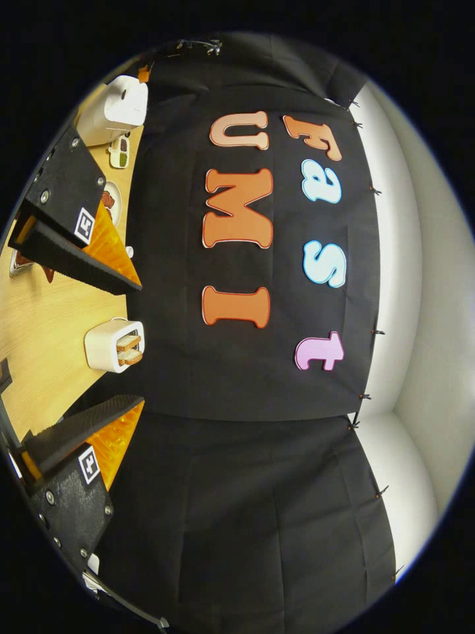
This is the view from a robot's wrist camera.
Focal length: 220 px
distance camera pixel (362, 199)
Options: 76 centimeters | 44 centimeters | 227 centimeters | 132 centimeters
76 centimeters
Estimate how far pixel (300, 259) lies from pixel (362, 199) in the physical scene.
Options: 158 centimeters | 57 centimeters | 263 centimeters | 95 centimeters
57 centimeters
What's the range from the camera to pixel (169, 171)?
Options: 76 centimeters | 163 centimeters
76 centimeters
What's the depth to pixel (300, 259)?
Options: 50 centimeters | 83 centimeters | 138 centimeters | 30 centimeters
83 centimeters
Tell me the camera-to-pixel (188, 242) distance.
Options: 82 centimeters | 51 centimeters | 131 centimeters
82 centimeters
